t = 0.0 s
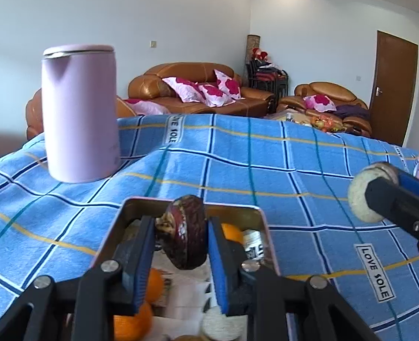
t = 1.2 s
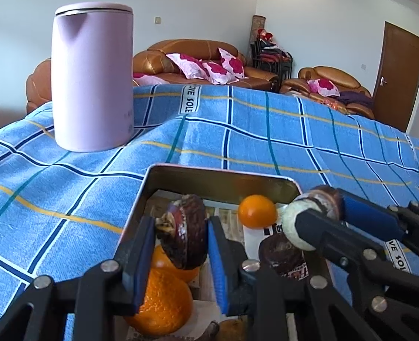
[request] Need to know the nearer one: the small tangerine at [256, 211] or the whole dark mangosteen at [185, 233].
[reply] The whole dark mangosteen
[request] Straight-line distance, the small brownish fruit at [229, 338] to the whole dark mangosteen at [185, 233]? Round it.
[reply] 0.08 m
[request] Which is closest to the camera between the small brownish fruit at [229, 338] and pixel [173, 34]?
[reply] The small brownish fruit at [229, 338]
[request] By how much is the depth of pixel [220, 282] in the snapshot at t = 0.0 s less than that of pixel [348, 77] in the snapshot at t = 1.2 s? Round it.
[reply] 2.99 m
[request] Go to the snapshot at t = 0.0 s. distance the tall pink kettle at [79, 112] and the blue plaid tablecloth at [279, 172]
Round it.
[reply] 0.35 m
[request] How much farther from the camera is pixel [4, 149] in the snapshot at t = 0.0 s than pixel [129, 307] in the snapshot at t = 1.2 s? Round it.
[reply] 1.32 m
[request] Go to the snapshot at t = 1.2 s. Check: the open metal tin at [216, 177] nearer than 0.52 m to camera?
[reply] Yes
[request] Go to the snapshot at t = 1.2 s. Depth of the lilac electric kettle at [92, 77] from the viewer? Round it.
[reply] 0.25 m
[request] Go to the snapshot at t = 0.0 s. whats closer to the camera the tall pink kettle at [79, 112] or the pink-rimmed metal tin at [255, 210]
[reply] The pink-rimmed metal tin
